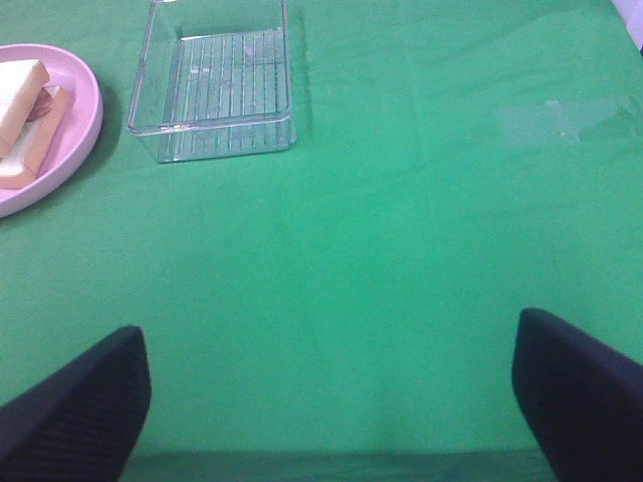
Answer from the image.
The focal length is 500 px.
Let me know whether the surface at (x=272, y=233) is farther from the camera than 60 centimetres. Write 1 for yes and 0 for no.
0
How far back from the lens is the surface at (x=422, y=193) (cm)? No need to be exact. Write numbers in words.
forty centimetres
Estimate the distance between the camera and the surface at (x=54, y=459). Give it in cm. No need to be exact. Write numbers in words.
eight centimetres
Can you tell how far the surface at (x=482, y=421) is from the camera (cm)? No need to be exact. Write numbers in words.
thirty-one centimetres
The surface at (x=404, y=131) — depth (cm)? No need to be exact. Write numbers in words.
forty-four centimetres
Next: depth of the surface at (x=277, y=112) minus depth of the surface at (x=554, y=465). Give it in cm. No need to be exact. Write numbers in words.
thirty centimetres
